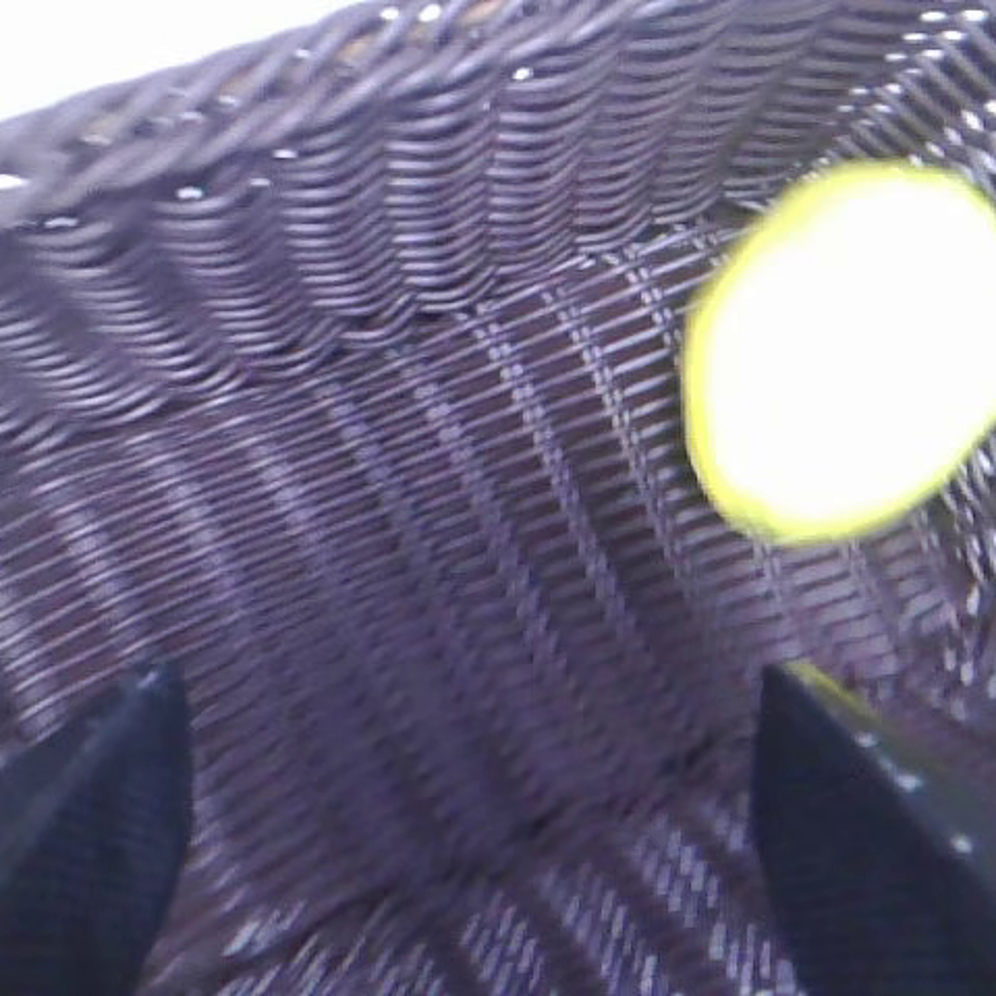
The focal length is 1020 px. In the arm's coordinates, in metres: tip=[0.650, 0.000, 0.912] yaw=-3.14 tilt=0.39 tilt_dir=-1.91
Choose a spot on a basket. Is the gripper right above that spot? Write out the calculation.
Basket: at (499, 592)
Spot straight below the gripper: (391, 601)
Gap right in the image ≈ 0.027 m
Gap up in the image ≈ 0.002 m
Image right, in the arm's axes = (cos(yaw), sin(yaw)) = (cos(-3.14), sin(-3.14)) = (-1.000, -0.002)
Image up, in the arm's axes = (-sin(yaw), cos(yaw)) = (0.002, -1.000)
Move = gap right × image right + gap up × image up = 0.027 × (-1.000, -0.002) + 0.002 × (0.002, -1.000) = (-0.027, -0.002) m
Target = tip + move = (0.650, 0.000) + (-0.027, -0.002) = (0.623, -0.002) m
Length of the move = √((-0.027)² + (-0.002)²) = 0.027 m
Lined up (within 0.02 m)? 0.027 ≥ 0.02, so no
